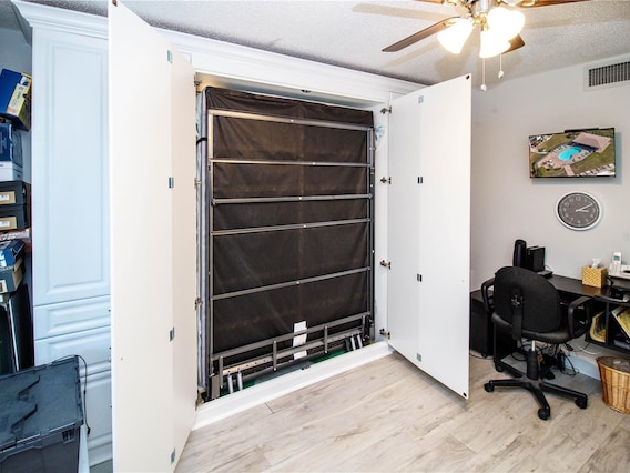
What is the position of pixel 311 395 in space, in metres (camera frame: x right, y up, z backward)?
(-0.03, -1.19, -2.53)

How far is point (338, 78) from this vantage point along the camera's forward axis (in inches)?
106

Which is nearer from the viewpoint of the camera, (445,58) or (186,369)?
(186,369)

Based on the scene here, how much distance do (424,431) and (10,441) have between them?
211cm

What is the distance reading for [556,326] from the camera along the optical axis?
225 centimetres

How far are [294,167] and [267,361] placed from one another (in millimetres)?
1547

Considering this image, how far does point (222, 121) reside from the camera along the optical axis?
235 centimetres

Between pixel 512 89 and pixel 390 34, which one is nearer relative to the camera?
pixel 390 34

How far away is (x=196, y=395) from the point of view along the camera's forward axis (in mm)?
2254

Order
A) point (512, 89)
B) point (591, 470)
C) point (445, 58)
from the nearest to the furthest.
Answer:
point (591, 470)
point (445, 58)
point (512, 89)

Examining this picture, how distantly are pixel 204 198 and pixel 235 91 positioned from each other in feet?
2.58

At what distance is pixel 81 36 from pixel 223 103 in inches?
33.1

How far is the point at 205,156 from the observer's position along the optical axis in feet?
7.55

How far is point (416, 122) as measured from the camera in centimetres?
263

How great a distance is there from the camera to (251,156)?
2.48m

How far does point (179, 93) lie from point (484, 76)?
257cm

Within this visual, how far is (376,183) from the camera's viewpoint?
311 cm

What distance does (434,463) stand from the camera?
1912 mm

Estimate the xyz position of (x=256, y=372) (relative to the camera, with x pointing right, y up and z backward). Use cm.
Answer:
(-45, -105, -262)

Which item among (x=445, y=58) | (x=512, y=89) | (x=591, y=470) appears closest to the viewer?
(x=591, y=470)

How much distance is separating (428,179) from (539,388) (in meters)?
1.70

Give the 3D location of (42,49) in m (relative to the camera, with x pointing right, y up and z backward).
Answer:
(-1.40, 0.96, -1.71)

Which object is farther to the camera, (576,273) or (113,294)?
(576,273)
